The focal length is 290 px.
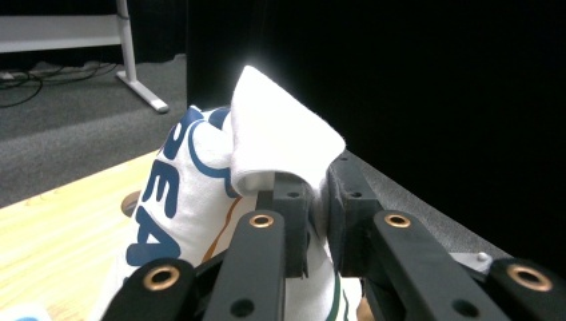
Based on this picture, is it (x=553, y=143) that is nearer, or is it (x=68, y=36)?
(x=553, y=143)

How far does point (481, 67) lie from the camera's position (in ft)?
3.304

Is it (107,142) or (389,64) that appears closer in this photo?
(389,64)

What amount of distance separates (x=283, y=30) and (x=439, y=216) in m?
1.152

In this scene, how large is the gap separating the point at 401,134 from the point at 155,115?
123.7cm

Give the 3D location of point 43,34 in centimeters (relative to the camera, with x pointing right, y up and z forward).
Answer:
(-111.6, 58.9, 133.9)

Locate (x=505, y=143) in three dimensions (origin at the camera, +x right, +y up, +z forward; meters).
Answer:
(0.832, 0.064, 1.077)

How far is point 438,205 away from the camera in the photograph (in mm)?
1342

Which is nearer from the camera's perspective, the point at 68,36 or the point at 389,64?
the point at 389,64

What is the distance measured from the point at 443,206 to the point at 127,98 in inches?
68.09

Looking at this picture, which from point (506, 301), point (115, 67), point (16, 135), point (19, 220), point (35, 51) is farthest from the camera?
point (115, 67)

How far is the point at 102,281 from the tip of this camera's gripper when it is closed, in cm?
29.5

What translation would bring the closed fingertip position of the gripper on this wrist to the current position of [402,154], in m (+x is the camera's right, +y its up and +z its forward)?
(0.530, 0.037, 1.196)

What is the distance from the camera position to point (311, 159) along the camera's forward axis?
10.3 cm

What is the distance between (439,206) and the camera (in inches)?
52.81

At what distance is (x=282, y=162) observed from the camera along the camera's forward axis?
97mm

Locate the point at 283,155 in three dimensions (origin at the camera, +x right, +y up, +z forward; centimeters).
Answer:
(0.0, 0.2, 10.1)

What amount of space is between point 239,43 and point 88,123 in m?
0.834

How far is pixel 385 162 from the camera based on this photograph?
54.21 inches

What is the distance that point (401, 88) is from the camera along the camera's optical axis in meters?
1.174

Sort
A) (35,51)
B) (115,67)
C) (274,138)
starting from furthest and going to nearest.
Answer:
1. (115,67)
2. (35,51)
3. (274,138)

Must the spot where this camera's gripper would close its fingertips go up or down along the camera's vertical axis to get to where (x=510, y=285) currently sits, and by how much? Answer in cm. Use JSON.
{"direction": "down", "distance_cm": 1.7}

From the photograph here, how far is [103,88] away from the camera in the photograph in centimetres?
163.6

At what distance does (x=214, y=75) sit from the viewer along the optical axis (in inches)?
48.01

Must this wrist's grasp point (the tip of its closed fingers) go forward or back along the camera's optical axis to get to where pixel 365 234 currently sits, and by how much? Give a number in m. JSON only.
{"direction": "back", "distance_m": 0.034}

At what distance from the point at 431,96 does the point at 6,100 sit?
75.89 inches

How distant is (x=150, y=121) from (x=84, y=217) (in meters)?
1.270
